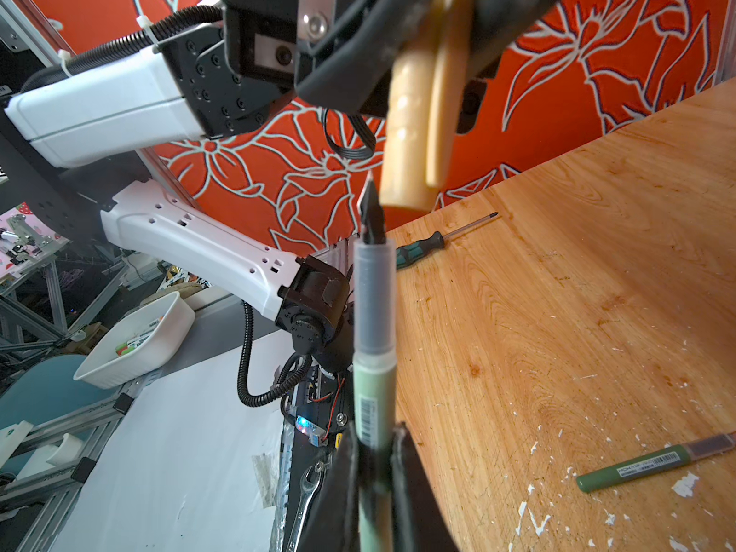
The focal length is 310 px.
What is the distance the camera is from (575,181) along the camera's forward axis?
1.652ft

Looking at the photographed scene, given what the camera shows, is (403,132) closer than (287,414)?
Yes

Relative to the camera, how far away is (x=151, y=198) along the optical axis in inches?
13.11

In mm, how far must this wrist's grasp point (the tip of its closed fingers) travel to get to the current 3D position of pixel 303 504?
303

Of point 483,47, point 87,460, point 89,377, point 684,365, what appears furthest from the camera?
point 89,377

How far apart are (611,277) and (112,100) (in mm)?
529

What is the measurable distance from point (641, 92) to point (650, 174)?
0.774 feet

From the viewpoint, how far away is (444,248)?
0.531 m

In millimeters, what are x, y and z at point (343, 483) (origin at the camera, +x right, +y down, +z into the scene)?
(-6, 45, 73)

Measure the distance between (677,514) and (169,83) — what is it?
1.570 feet

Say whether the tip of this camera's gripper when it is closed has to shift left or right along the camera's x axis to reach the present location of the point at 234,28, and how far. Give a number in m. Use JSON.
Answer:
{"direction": "left", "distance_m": 0.054}

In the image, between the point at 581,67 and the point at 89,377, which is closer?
the point at 581,67

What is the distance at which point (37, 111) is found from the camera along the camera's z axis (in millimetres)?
268

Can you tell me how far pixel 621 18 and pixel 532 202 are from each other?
1.040 feet

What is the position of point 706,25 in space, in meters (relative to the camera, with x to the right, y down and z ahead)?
(0.577, -0.396, 0.498)

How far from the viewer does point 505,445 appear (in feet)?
0.957

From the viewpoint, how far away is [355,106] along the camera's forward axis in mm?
93

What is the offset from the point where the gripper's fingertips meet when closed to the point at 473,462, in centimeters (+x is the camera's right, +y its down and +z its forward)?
(9.7, 11.6, 19.8)

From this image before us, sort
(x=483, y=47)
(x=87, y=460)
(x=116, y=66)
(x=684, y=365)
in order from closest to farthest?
(x=483, y=47), (x=116, y=66), (x=684, y=365), (x=87, y=460)

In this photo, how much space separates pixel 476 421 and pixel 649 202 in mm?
371

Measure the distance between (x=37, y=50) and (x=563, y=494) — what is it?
0.863 metres

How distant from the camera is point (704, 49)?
0.518 meters

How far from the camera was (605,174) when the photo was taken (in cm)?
48.5

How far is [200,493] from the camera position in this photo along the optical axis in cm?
40.6

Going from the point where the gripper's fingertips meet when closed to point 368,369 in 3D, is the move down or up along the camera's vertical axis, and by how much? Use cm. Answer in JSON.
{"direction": "up", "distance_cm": 2.6}

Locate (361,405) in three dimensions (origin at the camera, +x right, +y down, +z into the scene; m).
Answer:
(-0.002, 0.033, 0.085)

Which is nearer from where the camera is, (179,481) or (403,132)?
(403,132)
